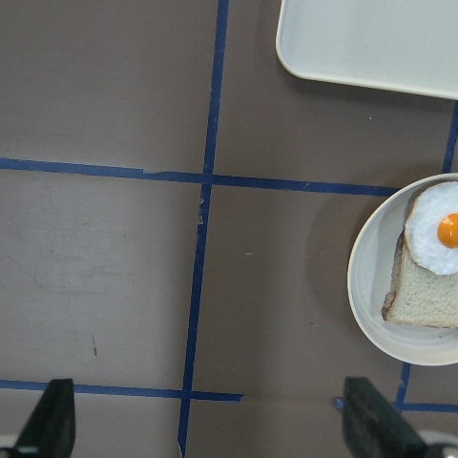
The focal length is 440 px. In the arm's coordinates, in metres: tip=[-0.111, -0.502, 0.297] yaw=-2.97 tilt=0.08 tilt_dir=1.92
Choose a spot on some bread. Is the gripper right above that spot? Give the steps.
Bread: at (423, 298)
Where the gripper would land: (178, 232)
Gap right in the picture: about 0.250 m
Gap up in the picture: about -0.069 m
Picture right, in the arm's axes = (cos(yaw), sin(yaw)) = (cos(-2.97), sin(-2.97)) = (-0.985, -0.171)
Picture up, in the arm's axes = (-sin(yaw), cos(yaw)) = (0.171, -0.985)
Move = gap right * picture right + gap up * picture up = 0.250 * (-0.985, -0.171) + (-0.069) * (0.171, -0.985) = (-0.258, 0.025) m
Target = tip + move = (-0.111, -0.502) + (-0.258, 0.025) = (-0.369, -0.477) m
Length of the move = sqrt((-0.258)^2 + 0.025^2) = 0.259 m
Lined up (within 0.02 m)? 0.259 >= 0.02, so no
